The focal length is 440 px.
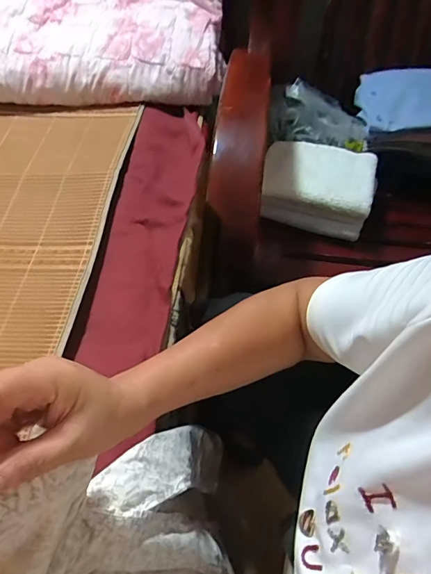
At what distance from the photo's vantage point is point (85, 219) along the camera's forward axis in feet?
2.07

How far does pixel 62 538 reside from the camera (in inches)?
14.69

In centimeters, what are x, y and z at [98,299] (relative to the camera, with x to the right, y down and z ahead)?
(-15.2, 1.6, 57.6)

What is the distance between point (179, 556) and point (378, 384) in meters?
0.28

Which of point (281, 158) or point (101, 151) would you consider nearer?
point (101, 151)

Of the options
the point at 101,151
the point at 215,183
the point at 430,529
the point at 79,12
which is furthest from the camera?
the point at 79,12

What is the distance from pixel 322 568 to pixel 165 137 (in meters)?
0.64

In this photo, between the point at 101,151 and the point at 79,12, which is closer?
the point at 101,151

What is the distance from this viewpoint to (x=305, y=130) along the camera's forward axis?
3.024ft

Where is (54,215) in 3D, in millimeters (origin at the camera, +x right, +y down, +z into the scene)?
(-232, -104, 640)

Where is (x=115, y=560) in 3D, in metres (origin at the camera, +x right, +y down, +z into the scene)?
(-0.088, 0.241, 0.391)

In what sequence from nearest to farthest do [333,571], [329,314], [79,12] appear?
[333,571]
[329,314]
[79,12]

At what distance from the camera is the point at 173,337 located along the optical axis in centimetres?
57.3

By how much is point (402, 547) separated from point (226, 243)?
0.48 m

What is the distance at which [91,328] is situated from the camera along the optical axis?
560 millimetres

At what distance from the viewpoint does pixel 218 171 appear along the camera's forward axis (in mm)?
583

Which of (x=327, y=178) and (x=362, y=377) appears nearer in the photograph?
(x=362, y=377)

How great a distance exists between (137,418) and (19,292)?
300mm

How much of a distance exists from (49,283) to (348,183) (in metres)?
0.50

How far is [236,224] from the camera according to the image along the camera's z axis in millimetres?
603

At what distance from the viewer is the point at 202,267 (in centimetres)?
71.3

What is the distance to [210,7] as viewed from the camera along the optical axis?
82.9 cm

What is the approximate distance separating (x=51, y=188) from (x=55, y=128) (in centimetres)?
14.7
